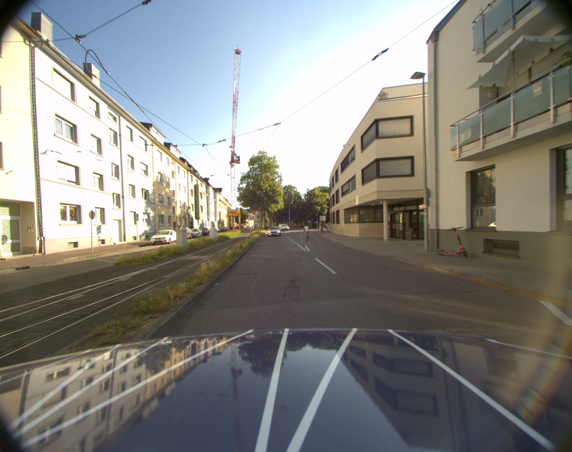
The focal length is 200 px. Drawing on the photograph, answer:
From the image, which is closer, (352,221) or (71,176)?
(71,176)

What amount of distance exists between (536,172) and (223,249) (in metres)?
15.3

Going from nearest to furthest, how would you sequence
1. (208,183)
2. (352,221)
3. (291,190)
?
1. (352,221)
2. (208,183)
3. (291,190)

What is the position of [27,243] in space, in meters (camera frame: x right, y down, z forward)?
(-15.62, 0.91, 12.10)

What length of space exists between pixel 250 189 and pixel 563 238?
3871 centimetres

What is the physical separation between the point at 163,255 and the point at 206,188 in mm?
51359

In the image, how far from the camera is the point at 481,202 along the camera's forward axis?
7754 mm

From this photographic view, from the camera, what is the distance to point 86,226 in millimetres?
15824

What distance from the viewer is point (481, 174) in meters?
7.78

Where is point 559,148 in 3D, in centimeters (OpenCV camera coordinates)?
(758, -222, 559)

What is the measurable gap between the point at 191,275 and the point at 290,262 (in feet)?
13.4

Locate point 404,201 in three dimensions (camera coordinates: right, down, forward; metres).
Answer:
(11.41, -2.57, 19.47)

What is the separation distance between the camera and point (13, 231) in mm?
11637

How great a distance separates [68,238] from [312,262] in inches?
693

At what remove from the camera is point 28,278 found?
7.53m

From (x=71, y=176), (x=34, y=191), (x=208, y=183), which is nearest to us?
(x=34, y=191)

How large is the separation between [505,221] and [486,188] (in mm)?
1534

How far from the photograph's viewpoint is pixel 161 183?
29037 mm

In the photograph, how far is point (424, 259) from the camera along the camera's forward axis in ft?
25.5

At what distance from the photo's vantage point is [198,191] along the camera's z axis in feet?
150

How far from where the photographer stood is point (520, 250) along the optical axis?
646cm

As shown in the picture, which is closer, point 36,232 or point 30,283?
point 30,283
